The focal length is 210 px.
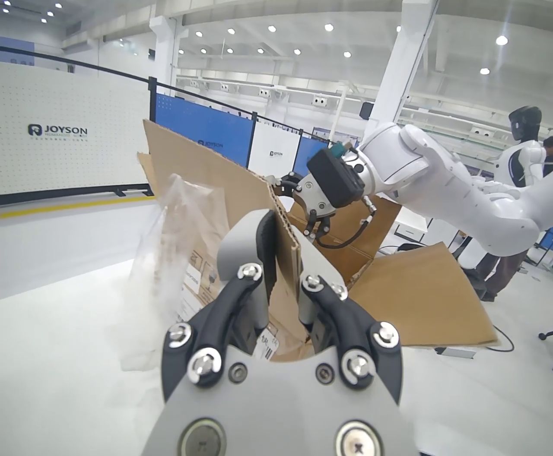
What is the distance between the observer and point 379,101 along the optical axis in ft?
20.37

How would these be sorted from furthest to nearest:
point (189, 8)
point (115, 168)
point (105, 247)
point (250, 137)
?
1. point (189, 8)
2. point (250, 137)
3. point (115, 168)
4. point (105, 247)

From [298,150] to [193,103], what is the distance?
2.36 metres

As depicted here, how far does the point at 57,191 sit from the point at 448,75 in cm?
1081.2

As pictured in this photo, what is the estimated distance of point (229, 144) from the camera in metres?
2.85

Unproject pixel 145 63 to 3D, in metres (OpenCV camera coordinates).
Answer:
(-5.697, -6.816, 8.050)

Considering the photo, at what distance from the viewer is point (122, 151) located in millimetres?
1925

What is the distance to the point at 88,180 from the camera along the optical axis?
5.970 ft

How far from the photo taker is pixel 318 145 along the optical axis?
474.7 cm

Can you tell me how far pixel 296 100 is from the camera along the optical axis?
8.49 meters

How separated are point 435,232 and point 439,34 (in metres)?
7.58

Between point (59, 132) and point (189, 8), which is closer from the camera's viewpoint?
point (59, 132)

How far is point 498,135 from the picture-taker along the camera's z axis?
6355mm

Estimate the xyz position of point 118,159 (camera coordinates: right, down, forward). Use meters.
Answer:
(-1.599, -0.666, 1.935)

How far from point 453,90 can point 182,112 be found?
30.636ft

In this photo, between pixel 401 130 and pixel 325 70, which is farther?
pixel 325 70

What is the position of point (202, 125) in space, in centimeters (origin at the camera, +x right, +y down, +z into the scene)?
(-96.6, -123.1, 244.3)

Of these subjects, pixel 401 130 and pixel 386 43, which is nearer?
pixel 401 130

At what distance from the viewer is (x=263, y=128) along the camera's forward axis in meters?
3.22

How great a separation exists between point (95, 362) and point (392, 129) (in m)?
0.56

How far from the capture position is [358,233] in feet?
1.12

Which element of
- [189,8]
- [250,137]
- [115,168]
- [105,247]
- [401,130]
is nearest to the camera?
[401,130]

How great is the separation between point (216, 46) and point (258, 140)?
853.1 cm
